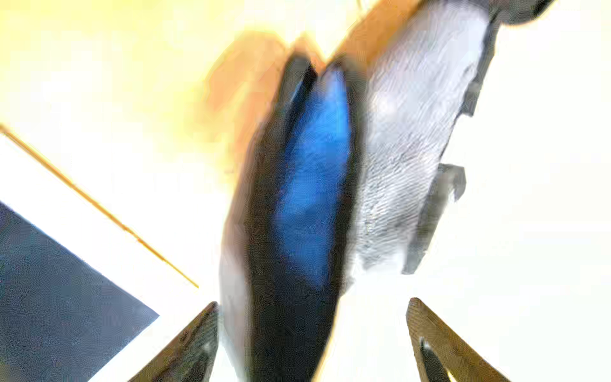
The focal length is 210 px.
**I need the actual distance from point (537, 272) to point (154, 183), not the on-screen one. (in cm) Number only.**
28.1

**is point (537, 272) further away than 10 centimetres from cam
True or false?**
True.

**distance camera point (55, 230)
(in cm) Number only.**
12.5

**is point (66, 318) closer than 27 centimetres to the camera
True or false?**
True.

